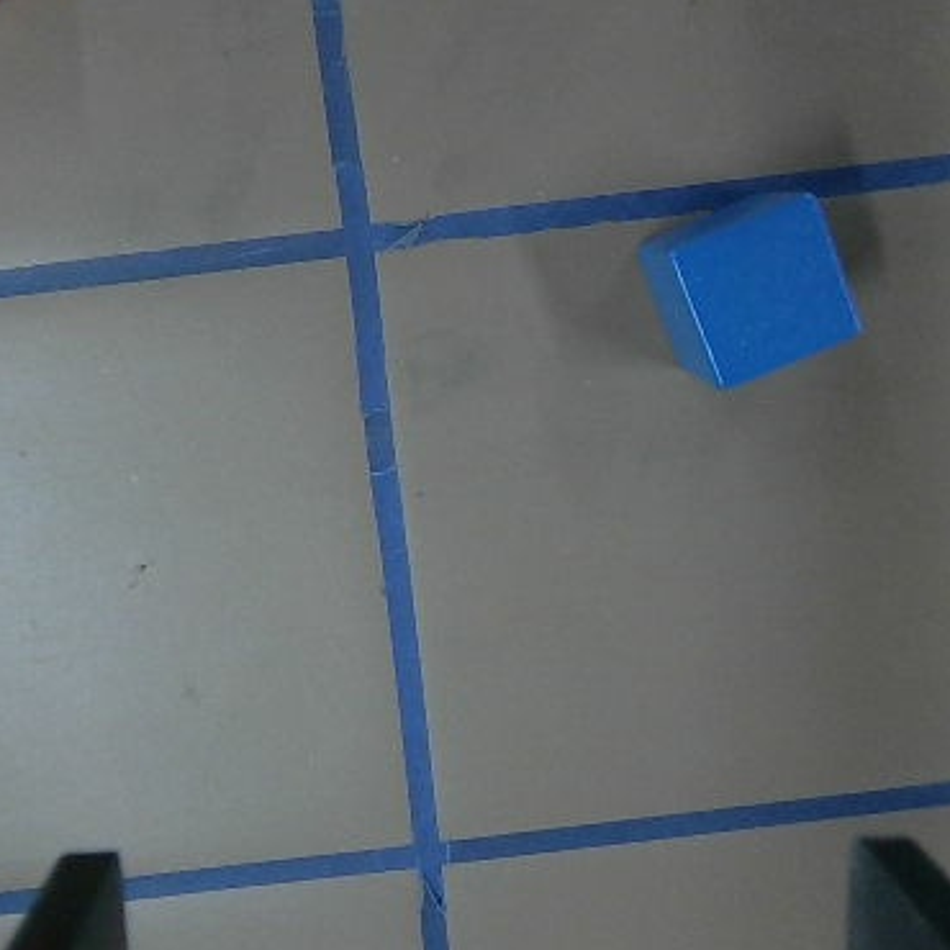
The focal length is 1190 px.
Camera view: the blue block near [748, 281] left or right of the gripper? Right.
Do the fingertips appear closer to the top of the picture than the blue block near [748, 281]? No.
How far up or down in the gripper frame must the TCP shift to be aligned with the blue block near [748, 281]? Up 8.4 centimetres.
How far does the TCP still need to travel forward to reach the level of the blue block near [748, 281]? 22.8 centimetres.
